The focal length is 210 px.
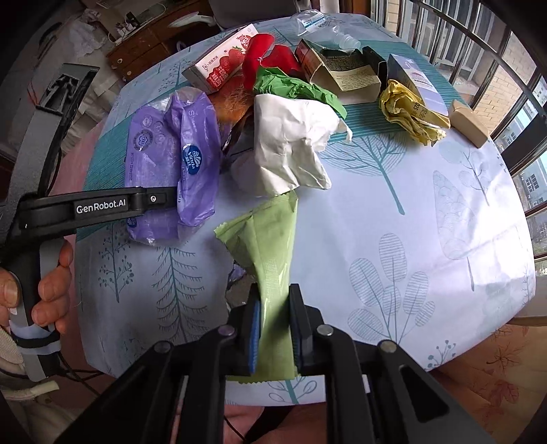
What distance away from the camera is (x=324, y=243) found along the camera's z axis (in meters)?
0.159

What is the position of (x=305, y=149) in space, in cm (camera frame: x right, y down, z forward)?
(2.1, -5.6, 12.7)

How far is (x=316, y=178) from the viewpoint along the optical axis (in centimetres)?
13.9

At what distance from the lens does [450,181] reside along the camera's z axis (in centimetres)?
14.4

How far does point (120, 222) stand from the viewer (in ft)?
0.701

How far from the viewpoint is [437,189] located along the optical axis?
146mm

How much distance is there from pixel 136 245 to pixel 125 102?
1.213 ft

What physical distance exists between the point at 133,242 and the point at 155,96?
0.274 m

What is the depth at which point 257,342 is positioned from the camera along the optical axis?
0.258ft

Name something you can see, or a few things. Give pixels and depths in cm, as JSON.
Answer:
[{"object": "green packet", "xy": [270, 246], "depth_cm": 11.7}, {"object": "table", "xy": [427, 222], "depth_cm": 14.3}]

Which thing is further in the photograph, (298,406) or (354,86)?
(354,86)

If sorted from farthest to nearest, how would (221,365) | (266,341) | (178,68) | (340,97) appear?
(178,68) > (340,97) > (266,341) > (221,365)

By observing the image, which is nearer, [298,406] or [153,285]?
[298,406]

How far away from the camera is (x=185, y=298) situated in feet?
0.567

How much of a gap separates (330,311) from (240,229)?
9.0 centimetres

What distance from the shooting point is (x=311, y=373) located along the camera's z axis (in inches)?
2.50

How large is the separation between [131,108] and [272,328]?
45.2 cm

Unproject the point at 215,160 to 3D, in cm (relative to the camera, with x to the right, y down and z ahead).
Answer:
(-5.1, -6.5, 17.0)
